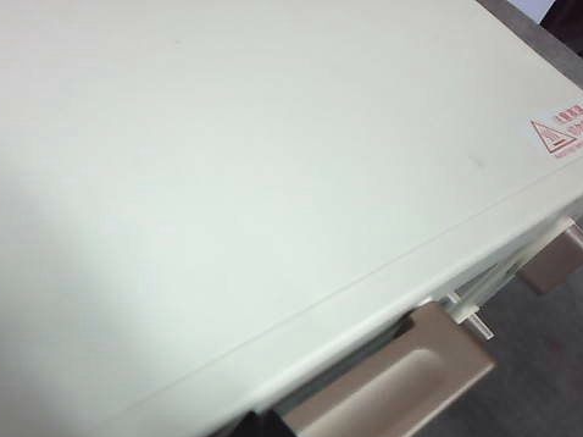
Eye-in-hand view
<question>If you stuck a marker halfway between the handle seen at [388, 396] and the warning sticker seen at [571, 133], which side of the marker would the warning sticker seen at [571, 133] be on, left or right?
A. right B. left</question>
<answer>A</answer>
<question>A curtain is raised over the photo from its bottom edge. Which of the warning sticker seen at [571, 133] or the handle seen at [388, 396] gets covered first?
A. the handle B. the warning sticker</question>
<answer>A</answer>
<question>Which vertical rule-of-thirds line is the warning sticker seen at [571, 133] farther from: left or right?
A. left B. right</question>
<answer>A</answer>
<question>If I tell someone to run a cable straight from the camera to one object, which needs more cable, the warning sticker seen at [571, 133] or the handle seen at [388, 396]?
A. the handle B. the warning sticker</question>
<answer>B</answer>
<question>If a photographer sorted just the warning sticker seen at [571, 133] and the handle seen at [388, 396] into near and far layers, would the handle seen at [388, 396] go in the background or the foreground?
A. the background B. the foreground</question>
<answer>B</answer>
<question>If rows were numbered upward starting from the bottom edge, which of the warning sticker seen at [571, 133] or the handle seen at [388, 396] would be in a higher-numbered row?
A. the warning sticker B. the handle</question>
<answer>A</answer>
